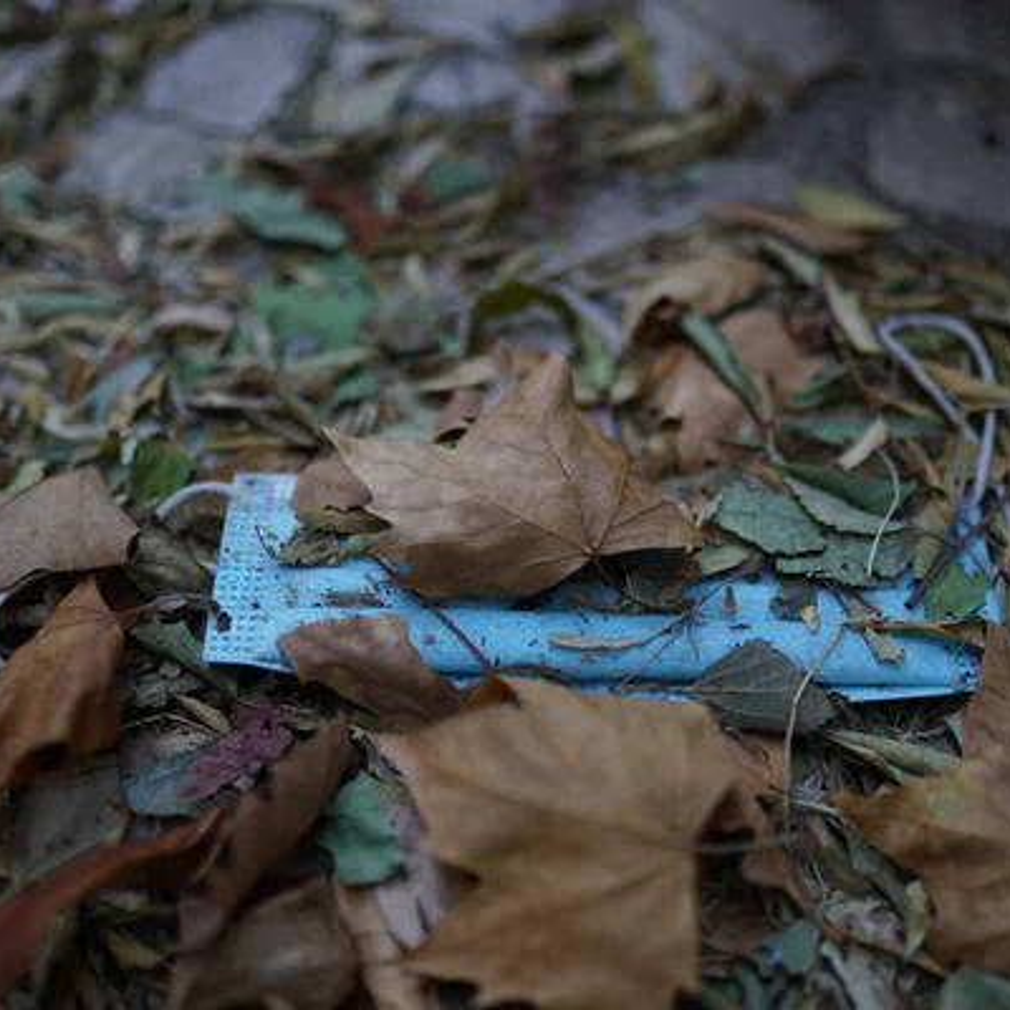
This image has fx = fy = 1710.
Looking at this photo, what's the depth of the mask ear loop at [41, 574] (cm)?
39.4 cm.
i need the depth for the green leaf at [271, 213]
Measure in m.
0.512 m.
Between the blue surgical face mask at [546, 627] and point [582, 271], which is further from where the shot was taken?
Point [582, 271].
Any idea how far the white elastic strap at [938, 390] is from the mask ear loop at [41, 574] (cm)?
23.0 cm.
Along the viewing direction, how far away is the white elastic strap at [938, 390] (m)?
0.448 m.
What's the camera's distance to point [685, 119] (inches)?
21.5 in.
